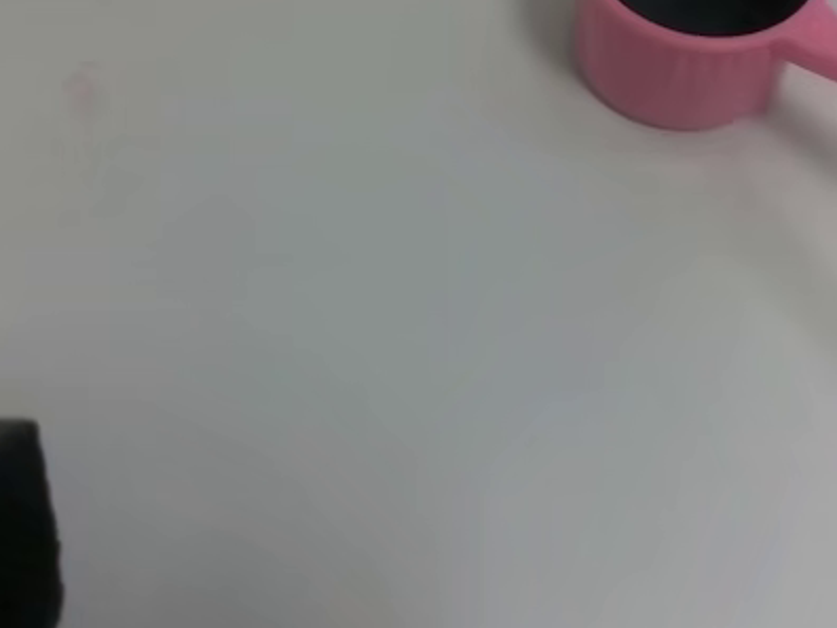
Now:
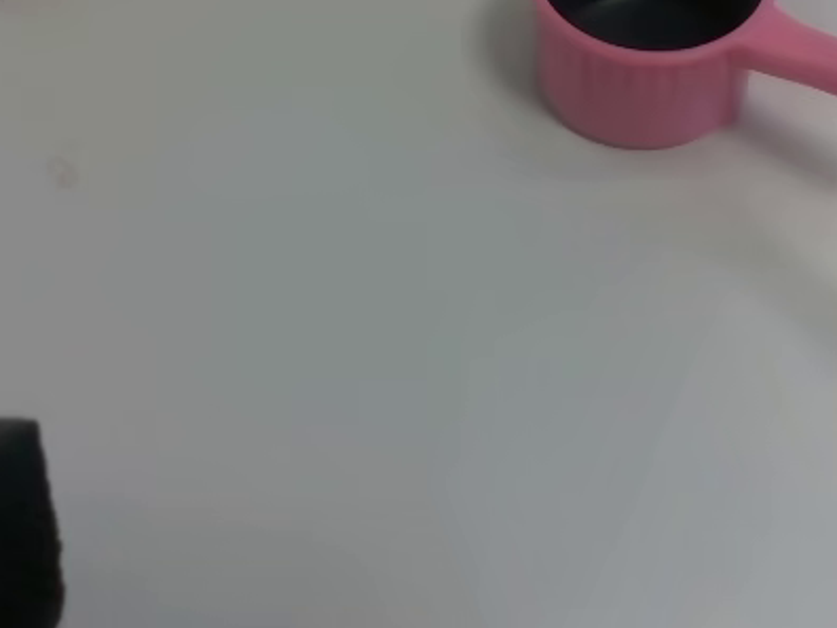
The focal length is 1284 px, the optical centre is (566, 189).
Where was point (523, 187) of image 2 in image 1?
[548, 155]
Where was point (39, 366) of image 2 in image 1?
[46, 290]
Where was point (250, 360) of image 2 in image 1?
[260, 306]
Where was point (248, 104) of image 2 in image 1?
[276, 40]
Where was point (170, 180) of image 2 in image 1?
[191, 111]
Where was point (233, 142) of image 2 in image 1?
[259, 78]
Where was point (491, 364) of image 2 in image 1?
[501, 335]
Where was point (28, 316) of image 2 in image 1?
[38, 237]
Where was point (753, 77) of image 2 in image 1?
[792, 69]
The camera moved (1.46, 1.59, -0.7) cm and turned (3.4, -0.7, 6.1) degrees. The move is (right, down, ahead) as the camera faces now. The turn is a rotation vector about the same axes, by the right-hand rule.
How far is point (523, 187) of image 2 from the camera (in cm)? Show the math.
Match in image 1: (548, 155)
Lens distortion: small
Without the rotation = (548, 155) rotated by (-3.4, 0.7, -6.1) degrees = (564, 232)
Parallax in y = 232 - 187 = 45 px
Pixels from centre = 232 - 189 = 43 px
Depth = (focal length * move down - pixels from centre * move ahead) / parallax = (1284 * 1.59 - 43 * (-0.7)) / 45 = (2041.56 - (-30.1)) / 45 = 2071.66 / 45 = 46.0 cm
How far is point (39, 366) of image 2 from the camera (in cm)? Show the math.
Match in image 1: (46, 290)
Lens distortion: small
Without the rotation = (46, 290) rotated by (-3.4, 0.7, -6.1) degrees = (78, 420)
Parallax in y = 420 - 366 = 54 px
Pixels from centre = 420 - 189 = 231 px
Depth = (focal length * move down - pixels from centre * move ahead) / parallax = (1284 * 1.59 - 231 * (-0.7)) / 54 = (2041.56 - (-161.7)) / 54 = 2203.26 / 54 = 40.8 cm
